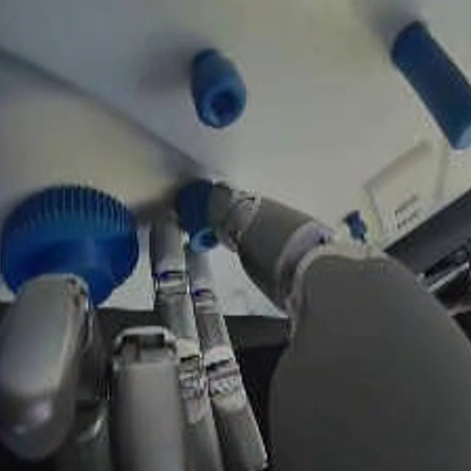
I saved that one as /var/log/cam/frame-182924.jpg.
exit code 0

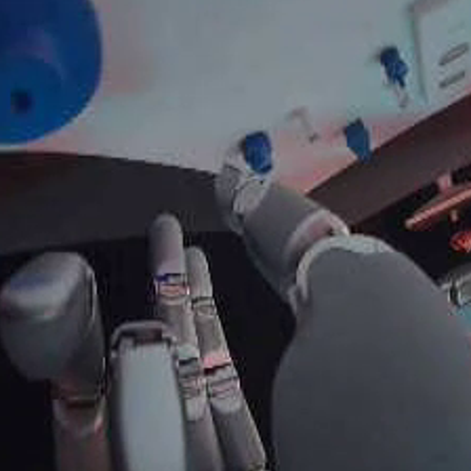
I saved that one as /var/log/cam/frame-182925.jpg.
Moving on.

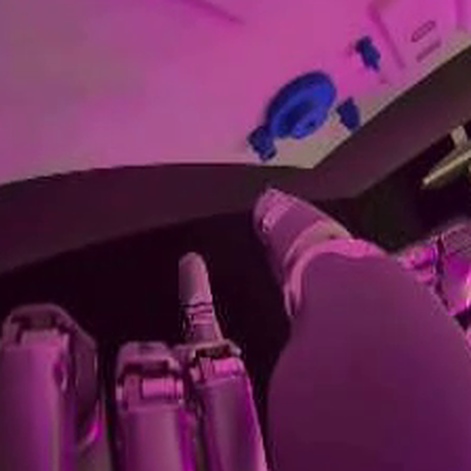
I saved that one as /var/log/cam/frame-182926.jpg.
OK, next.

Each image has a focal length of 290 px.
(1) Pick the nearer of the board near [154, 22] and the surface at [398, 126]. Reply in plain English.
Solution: Out of the board near [154, 22] and the surface at [398, 126], closest to the camera is the board near [154, 22].
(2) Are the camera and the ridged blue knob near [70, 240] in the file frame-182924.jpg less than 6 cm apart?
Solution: No.
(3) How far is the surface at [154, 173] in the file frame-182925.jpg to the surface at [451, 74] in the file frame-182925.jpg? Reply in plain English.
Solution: The segment joining the surface at [154, 173] in the file frame-182925.jpg and the surface at [451, 74] in the file frame-182925.jpg has a length of 23.8 cm.
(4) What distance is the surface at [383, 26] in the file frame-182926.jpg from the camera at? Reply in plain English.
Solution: The surface at [383, 26] in the file frame-182926.jpg sits 17.1 cm from the camera.
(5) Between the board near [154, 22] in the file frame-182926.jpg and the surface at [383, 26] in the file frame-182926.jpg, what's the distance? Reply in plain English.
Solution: From the board near [154, 22] in the file frame-182926.jpg to the surface at [383, 26] in the file frame-182926.jpg it is 15.3 cm.
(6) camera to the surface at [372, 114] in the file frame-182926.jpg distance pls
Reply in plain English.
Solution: The surface at [372, 114] in the file frame-182926.jpg is at a depth of 31.9 cm.
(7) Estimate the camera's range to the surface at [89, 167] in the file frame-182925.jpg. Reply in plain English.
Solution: The camera depth at the surface at [89, 167] in the file frame-182925.jpg is 16.6 cm.
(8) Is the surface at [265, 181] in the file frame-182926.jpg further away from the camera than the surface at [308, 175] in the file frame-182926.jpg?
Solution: No.
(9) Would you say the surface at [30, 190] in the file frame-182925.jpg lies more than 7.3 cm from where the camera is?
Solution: Yes.
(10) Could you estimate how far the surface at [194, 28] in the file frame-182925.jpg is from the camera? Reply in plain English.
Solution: The range from the camera to the surface at [194, 28] in the file frame-182925.jpg is 11.4 cm.
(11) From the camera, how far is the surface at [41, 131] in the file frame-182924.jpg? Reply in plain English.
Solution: Measured from the camera, the surface at [41, 131] in the file frame-182924.jpg is 8.1 cm away.
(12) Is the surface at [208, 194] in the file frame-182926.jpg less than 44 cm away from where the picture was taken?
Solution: Yes.
